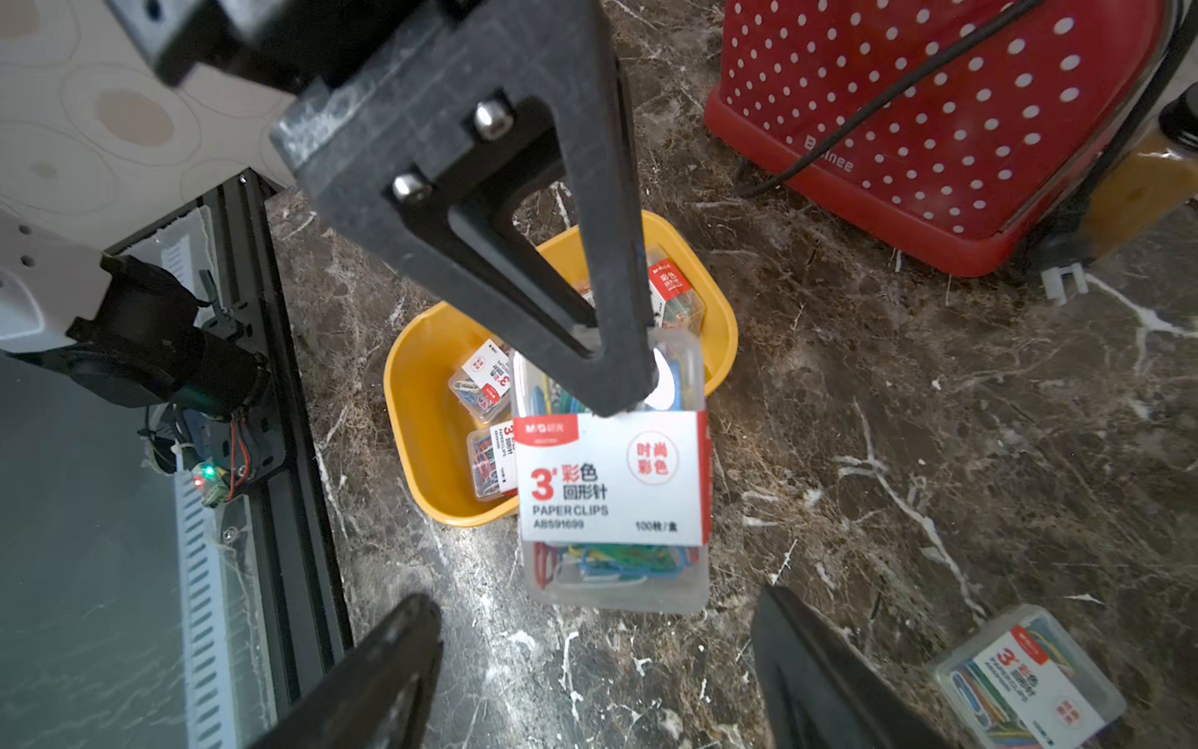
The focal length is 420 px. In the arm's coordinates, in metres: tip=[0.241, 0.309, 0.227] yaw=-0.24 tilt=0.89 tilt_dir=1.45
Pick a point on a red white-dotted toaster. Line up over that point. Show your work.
Red white-dotted toaster: pixel (940, 129)
Spot straight below the gripper: (610, 604)
Error right in the image ≈ 0.198 m
Error up in the image ≈ 0.246 m
Image right, in the arm's axes = (cos(yaw), sin(yaw)) = (cos(-0.24), sin(-0.24)) = (0.971, -0.238)
Image up, in the arm's axes = (-sin(yaw), cos(yaw)) = (0.238, 0.971)
Move = error right · image right + error up · image up = 0.198 · (0.971, -0.238) + 0.246 · (0.238, 0.971) = (0.251, 0.192) m
New position = tip + move = (0.241, 0.309) + (0.251, 0.192) = (0.492, 0.501) m
Distance to move = √(0.251² + 0.192²) = 0.316 m
Lined up before the move (within 0.02 m)? 0.316 ≥ 0.02, so no
